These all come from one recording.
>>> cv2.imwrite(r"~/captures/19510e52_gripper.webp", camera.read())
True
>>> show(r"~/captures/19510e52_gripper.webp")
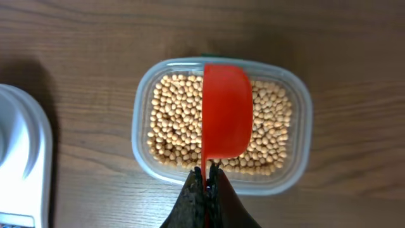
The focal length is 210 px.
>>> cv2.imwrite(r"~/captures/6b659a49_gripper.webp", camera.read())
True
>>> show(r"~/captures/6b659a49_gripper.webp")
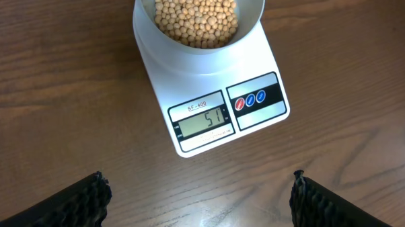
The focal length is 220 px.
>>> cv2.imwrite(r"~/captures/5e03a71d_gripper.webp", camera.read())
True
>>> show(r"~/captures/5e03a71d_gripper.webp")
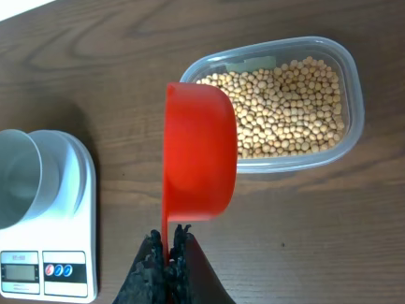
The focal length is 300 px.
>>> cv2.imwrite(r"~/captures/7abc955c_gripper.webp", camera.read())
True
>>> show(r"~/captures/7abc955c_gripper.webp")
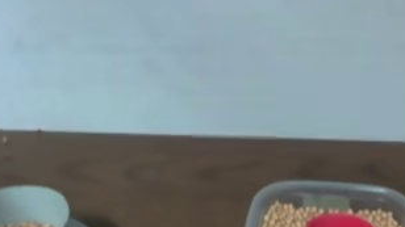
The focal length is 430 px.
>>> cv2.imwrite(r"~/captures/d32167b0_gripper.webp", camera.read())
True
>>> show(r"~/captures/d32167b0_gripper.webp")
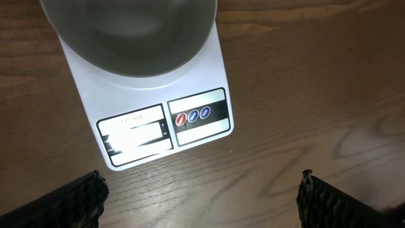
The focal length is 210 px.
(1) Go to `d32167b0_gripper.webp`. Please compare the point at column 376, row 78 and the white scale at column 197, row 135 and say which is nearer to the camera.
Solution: Between the point at column 376, row 78 and the white scale at column 197, row 135, the one more in the foreground is the white scale at column 197, row 135.
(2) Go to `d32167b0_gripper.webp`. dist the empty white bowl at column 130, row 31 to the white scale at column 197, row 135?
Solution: The distance from the empty white bowl at column 130, row 31 to the white scale at column 197, row 135 is 13.0 cm.
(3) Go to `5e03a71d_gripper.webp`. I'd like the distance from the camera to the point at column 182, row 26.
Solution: Seen from the camera, the point at column 182, row 26 lies at a depth of 40.8 cm.
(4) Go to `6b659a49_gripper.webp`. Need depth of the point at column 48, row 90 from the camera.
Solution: Relative to the camera, the point at column 48, row 90 sits at a depth of 24.8 cm.
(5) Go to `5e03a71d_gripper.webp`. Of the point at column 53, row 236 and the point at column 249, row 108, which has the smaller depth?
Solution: Checking the point at column 53, row 236 against the point at column 249, row 108, the one with less depth is the point at column 249, row 108.
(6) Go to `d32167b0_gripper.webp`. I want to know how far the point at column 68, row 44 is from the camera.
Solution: The estimated depth of the point at column 68, row 44 from the camera is 13.1 cm.
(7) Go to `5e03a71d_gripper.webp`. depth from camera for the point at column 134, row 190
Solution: From the lens, the point at column 134, row 190 is about 37.5 cm away.
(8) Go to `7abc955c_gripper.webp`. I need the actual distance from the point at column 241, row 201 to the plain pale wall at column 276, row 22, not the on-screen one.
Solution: A straight line from the point at column 241, row 201 to the plain pale wall at column 276, row 22 would be 24.6 cm long.
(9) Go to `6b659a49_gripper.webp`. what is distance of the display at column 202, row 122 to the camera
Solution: From where the picture was taken, the display at column 202, row 122 is about 25.5 cm away.
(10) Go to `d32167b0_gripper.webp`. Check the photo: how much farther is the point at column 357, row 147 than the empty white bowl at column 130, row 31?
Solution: From the camera, the point at column 357, row 147 is more distant than the empty white bowl at column 130, row 31 by 16.4 cm.
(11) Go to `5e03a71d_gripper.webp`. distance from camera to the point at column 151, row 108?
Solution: The distance between the camera and the point at column 151, row 108 comes out to 39.3 cm.
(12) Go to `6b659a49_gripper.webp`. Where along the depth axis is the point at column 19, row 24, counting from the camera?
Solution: Along the camera's viewing axis, the point at column 19, row 24 is 24.9 cm out.
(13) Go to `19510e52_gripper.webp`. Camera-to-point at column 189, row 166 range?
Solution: The point at column 189, row 166 appears at a camera distance of 20.1 cm.
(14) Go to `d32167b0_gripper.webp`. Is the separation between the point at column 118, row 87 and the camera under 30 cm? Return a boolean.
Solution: True
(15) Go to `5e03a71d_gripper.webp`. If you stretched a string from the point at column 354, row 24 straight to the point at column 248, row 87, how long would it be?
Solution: A string stretched from the point at column 354, row 24 to the point at column 248, row 87 would measure 14.7 cm.
